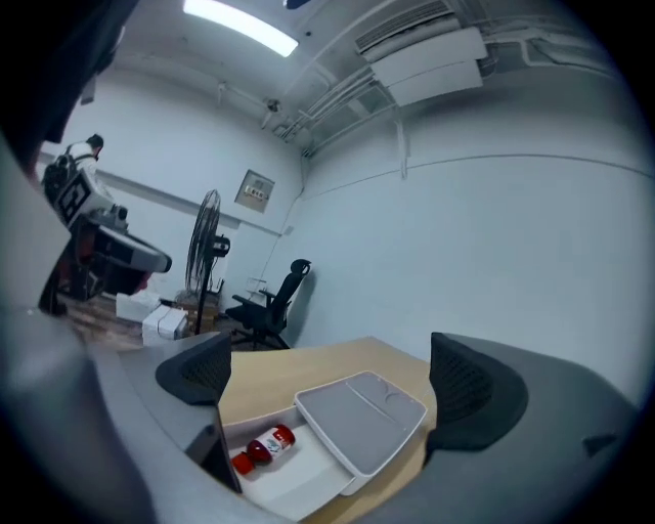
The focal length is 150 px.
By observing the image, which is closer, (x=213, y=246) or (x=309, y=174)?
(x=213, y=246)

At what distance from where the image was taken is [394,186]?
117.2 centimetres

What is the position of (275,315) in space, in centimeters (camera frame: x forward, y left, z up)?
(136.8, 48.1, -52.2)

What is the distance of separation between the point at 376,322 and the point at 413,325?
10.50 inches

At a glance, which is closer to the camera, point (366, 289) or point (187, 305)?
point (366, 289)

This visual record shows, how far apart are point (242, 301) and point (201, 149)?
6.567 feet

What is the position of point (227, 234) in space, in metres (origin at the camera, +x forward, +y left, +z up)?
(1.863, 1.337, 0.340)

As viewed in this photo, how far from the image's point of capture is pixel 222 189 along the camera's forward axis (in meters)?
1.707

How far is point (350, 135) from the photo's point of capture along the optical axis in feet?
5.852

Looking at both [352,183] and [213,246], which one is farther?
[352,183]

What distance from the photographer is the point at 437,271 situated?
810 millimetres

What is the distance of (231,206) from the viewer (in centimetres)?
181.9

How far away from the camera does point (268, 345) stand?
4.912ft

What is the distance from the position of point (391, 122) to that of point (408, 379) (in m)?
2.241

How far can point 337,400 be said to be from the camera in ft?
0.815

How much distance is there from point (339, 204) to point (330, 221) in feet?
0.713

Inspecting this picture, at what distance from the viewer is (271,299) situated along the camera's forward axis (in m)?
1.871

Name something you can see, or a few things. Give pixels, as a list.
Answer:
- bottle (264, 447)
- box lid (360, 407)
